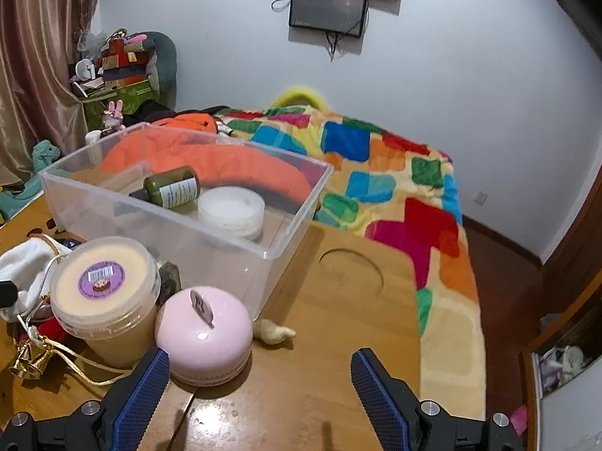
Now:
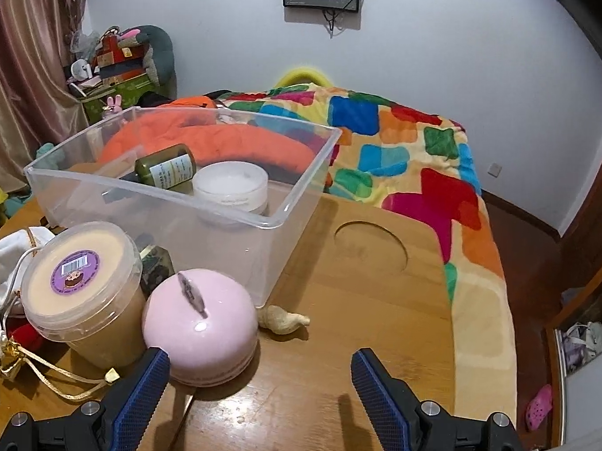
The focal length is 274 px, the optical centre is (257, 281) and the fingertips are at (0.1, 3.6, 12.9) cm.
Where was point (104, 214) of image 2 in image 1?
[112, 225]
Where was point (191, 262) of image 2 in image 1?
[196, 278]
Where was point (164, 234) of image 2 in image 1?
[172, 251]
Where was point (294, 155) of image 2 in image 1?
[287, 181]
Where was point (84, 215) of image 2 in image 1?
[93, 223]
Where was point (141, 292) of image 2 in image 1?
[156, 302]
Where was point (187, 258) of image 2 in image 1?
[191, 274]
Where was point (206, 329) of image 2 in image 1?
[208, 336]
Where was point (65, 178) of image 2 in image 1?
[76, 187]
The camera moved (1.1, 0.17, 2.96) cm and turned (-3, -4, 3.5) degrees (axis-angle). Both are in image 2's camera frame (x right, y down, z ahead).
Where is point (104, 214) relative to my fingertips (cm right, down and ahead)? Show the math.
Same point in image 1: (112, 225)
Lens distortion: too large to triangulate
Depth by eye ≈ 17.2 cm
Right of the camera ≈ -11.1 cm
Down from the camera ≈ -4.9 cm
Offset = (right, down, depth) − fingertips = (-11.1, -4.9, 17.2) − (0.1, 3.6, 12.9) = (-11.2, -8.5, 4.3) cm
Would closing now pinch that exact spot? no
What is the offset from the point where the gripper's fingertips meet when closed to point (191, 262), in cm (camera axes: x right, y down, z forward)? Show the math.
Same point in image 1: (196, 278)
Lens distortion: small
Without the rotation = (196, 278) rotated by (3, 4, -3.5) degrees = (215, 267)
Parallax in x = 215 − 191 = 24 px
Pixels from centre = 215 − 257 = -42 px
Depth = (focal length × move right − pixels from centre × move ahead) / parallax = (274 × 1.1 − (-42) × 2.96) / 24 = (301.4 − (-124.32)) / 24 = 425.72 / 24 = 17.7 cm
Right of the camera = (x − centre x) × depth / focal length = (191 − 257) × 17.7 / 274 = -4.3 cm
Down from the camera = (y − centre y) × depth / focal length = (262 − 281) × 17.7 / 274 = -1.2 cm
Offset = (right, down, depth) − fingertips = (-4.3, -1.2, 17.7) − (0.1, 3.6, 12.9) = (-4.4, -4.8, 4.8) cm
Would closing now pinch that exact spot? no
